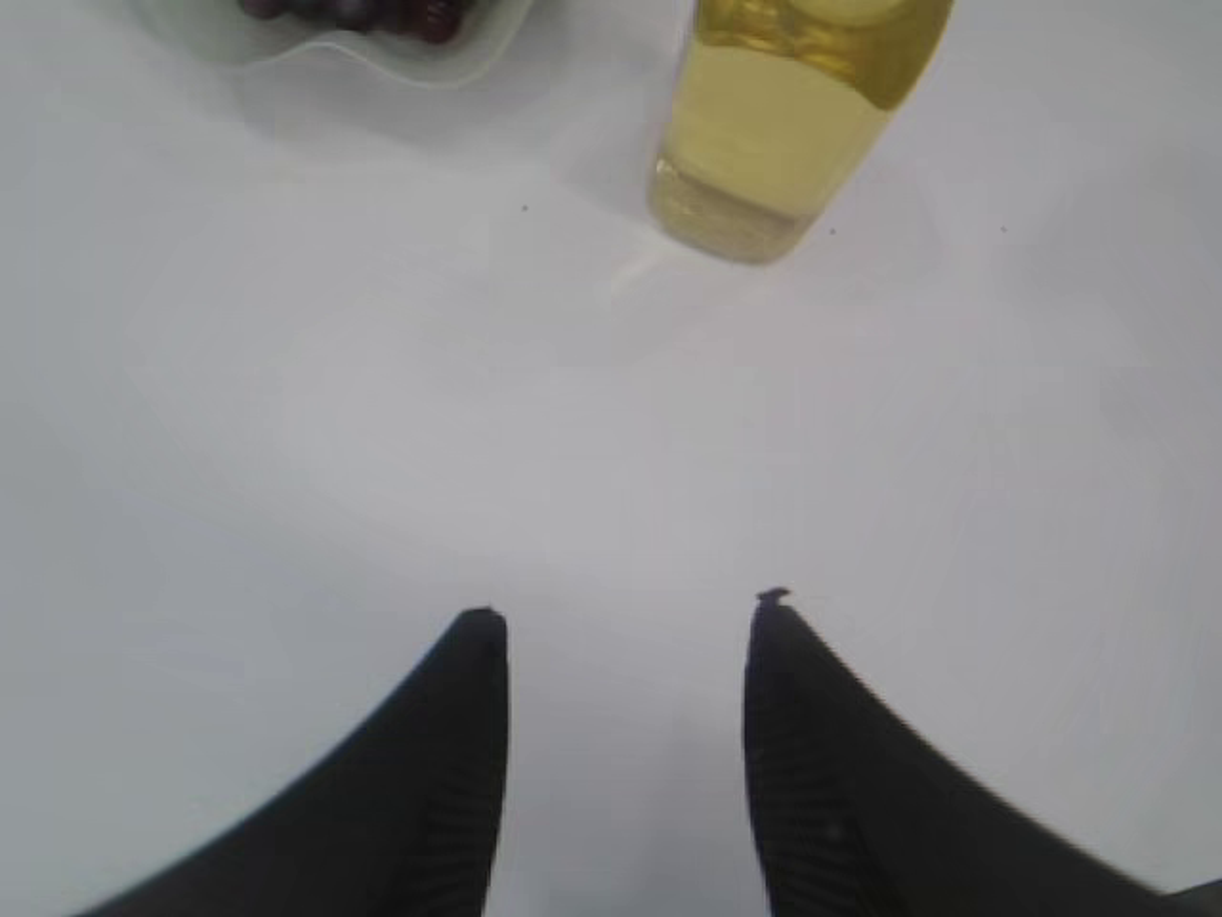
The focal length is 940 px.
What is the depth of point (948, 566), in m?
0.34
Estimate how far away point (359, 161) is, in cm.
34.5
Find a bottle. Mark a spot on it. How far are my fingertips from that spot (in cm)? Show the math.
Where the fingertips would meet: at (628, 675), depth ≈ 12.0 cm
Bottle: at (791, 85), depth ≈ 23.7 cm
Ahead = object depth − fingertip depth = 23.7 − 12.0 = 11.7 cm
Right of the fingertips ≈ 4.3 cm
Down from the fingertips ≈ -11.8 cm
Straight-line distance = √(ahead² + right² + down²) = √(11.7² + 4.3² + (-11.8)²) = 17.2 cm
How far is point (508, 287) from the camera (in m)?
0.34
